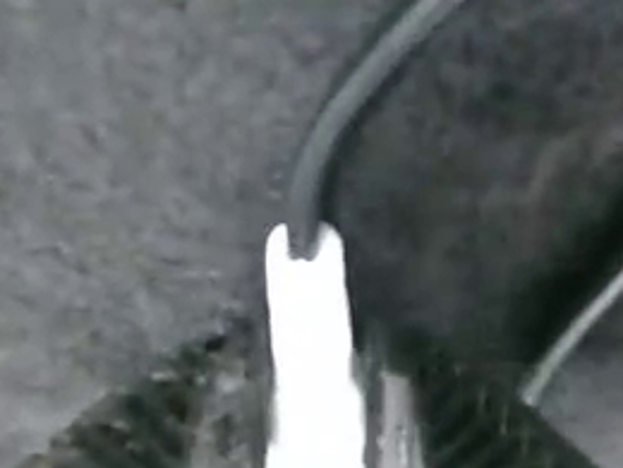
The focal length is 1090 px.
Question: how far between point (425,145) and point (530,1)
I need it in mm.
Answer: 19 mm

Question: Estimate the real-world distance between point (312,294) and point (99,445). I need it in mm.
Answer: 25 mm

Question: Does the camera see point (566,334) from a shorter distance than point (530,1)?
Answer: no

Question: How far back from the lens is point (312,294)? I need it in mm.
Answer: 111 mm

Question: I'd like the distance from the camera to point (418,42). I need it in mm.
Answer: 91 mm

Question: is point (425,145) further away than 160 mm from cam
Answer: no

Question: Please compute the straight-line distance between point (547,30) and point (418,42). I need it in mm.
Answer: 11 mm

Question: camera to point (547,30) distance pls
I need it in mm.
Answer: 89 mm

